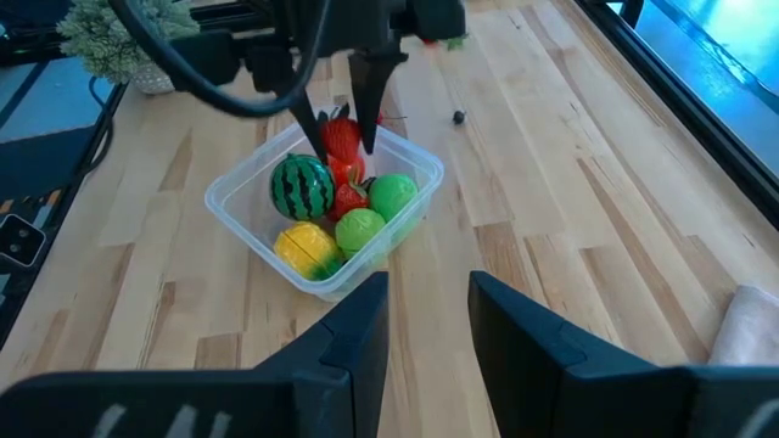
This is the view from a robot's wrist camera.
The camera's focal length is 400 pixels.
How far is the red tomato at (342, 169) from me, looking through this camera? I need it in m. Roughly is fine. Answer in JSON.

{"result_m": 0.37}

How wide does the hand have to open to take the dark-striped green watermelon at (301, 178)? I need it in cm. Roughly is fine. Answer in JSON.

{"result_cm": 6}

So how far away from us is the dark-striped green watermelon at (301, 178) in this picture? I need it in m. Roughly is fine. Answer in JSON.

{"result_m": 0.37}

